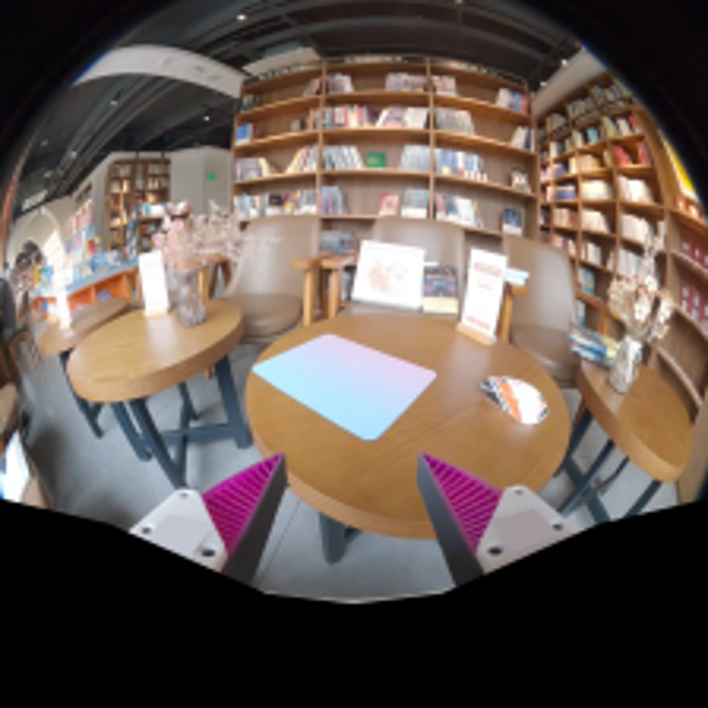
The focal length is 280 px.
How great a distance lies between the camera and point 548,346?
86.5 centimetres

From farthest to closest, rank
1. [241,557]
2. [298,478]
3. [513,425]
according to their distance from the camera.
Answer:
[513,425] → [298,478] → [241,557]

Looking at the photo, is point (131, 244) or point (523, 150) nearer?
point (523, 150)

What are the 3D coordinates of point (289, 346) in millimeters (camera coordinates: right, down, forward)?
(-134, -14, 560)

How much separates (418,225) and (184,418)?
1.30 m

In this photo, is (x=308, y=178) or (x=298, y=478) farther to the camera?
(x=308, y=178)

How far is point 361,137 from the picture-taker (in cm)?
171.1

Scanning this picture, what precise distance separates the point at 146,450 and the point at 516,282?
149.6 cm

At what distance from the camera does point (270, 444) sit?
0.32m

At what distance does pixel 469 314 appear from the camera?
2.137ft

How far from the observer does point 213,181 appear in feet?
16.08

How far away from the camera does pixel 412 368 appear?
498 millimetres

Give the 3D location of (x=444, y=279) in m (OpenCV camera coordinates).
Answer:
(0.382, -0.312, 1.110)

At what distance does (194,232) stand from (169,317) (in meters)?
0.32

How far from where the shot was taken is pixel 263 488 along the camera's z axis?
0.11 m

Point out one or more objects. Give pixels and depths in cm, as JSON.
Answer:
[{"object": "mouse", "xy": [516, 399], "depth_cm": 37.1}, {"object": "round counter", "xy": [374, 444], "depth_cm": 33.2}, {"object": "pale mat", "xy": [346, 384], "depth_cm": 44.7}]

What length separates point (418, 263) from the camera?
3.750 feet

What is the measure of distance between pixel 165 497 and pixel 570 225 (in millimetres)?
4091
